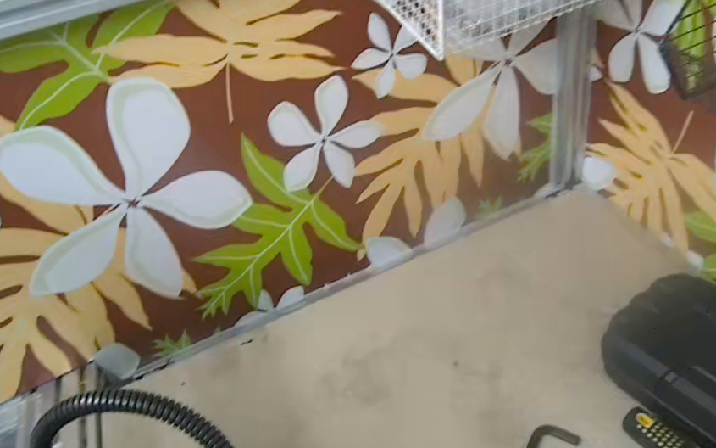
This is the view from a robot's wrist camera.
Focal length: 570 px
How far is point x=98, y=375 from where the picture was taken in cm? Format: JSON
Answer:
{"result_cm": 74.7}
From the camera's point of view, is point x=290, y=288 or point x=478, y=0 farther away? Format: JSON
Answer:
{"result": "point x=290, y=288"}
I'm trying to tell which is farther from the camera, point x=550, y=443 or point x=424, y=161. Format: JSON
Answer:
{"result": "point x=424, y=161"}
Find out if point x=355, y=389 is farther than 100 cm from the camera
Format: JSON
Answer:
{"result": false}
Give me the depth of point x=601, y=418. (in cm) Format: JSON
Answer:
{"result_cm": 56.1}
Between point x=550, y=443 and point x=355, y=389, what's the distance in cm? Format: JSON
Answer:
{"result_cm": 21.7}
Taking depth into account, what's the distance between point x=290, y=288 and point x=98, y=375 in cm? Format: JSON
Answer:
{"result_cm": 26.3}
